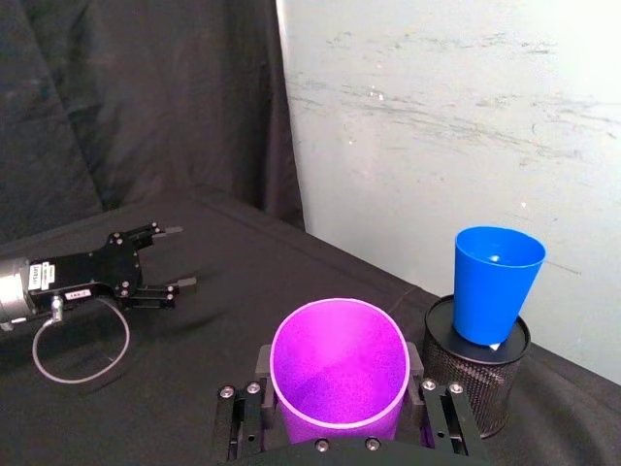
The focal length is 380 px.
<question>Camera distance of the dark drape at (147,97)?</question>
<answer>30 inches</answer>
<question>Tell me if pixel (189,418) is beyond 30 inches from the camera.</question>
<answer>no</answer>
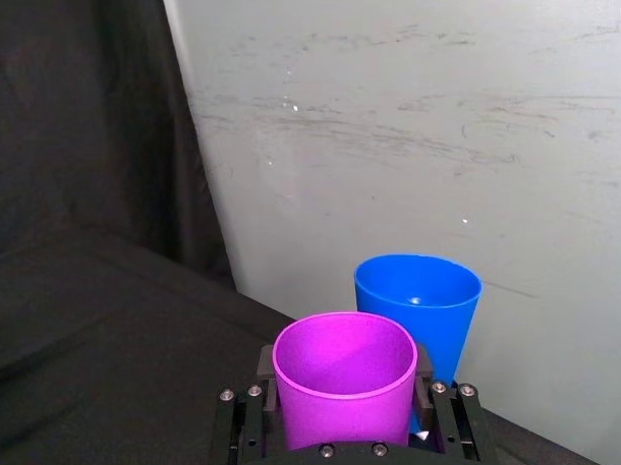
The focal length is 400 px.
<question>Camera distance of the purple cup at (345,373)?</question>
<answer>6 inches</answer>
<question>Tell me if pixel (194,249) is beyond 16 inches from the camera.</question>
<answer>yes</answer>
